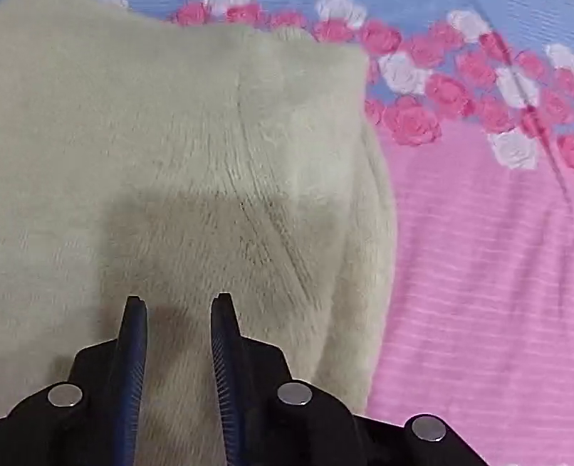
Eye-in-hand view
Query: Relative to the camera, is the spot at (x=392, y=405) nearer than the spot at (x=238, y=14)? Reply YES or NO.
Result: YES
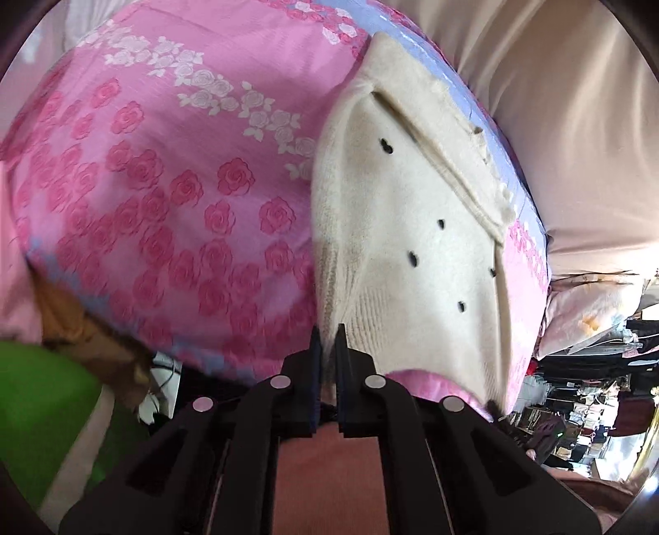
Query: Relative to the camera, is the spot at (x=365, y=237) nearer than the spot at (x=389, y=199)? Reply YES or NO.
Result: YES
